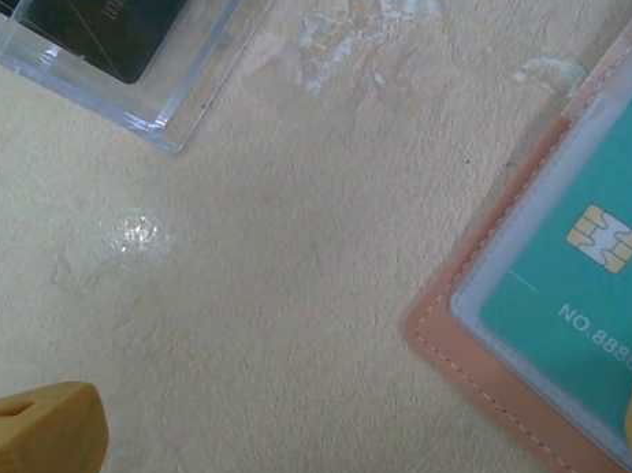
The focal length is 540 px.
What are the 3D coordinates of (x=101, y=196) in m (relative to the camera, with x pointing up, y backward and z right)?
(0.012, -0.162, -0.063)

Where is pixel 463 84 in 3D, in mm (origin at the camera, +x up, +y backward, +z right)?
(36, -120, 34)

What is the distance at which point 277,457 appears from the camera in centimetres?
12.9

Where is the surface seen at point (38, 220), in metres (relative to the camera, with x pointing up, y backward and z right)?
(0.005, -0.171, -0.085)

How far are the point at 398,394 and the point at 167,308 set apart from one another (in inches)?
2.60

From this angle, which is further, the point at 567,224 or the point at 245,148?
the point at 245,148

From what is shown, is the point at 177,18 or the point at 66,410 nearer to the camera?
the point at 66,410

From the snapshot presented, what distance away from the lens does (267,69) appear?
0.143m

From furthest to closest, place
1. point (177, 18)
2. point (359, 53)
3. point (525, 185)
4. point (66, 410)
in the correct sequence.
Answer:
point (177, 18)
point (359, 53)
point (525, 185)
point (66, 410)

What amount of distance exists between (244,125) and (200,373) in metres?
0.066

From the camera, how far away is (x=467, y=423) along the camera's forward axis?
112 millimetres

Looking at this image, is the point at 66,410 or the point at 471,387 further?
the point at 471,387

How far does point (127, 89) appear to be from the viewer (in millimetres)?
161

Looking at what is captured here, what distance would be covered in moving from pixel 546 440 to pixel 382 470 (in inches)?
1.40

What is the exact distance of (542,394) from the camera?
0.106 metres

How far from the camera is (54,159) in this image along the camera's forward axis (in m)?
0.172

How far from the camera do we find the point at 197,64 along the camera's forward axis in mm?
152

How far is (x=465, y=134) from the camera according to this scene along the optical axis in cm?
11.9

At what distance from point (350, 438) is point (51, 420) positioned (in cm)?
6.3

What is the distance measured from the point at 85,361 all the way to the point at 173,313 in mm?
32

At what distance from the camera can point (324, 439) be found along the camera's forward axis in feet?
0.408

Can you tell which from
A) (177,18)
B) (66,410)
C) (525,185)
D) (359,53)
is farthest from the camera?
(177,18)
